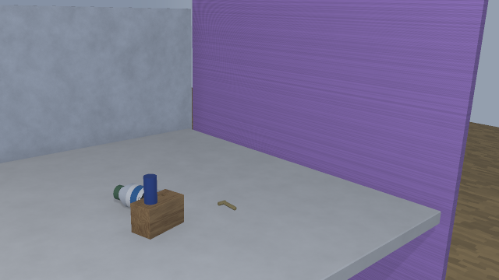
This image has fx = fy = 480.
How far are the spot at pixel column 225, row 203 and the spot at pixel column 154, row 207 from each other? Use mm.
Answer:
190
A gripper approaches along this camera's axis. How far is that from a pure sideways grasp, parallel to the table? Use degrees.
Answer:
16
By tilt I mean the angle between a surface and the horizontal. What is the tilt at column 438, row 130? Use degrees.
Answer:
90
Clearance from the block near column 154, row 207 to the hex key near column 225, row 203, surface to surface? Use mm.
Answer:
100
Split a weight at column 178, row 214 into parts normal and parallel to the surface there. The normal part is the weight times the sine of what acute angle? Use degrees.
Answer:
0
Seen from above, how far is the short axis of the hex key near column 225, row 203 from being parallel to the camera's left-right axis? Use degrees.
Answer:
39
